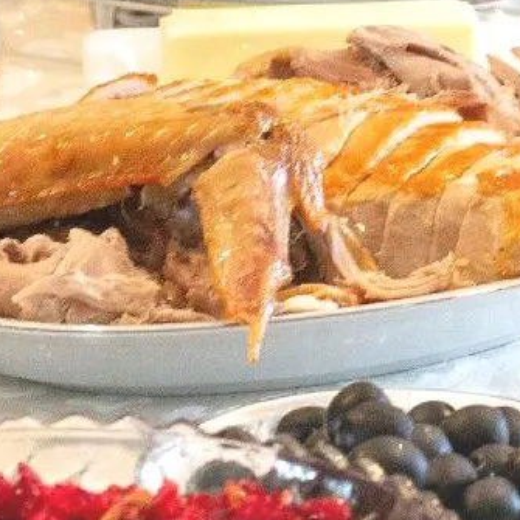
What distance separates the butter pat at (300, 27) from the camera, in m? It's about 1.326 m away.
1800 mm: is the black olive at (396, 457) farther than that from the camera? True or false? False.
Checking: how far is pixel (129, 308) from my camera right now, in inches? I'd estimate 45.7 in.
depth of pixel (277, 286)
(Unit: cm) Around 114.0 cm.
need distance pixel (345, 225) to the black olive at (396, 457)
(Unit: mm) Looks like 154 mm.
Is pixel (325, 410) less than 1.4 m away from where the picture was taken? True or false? True.
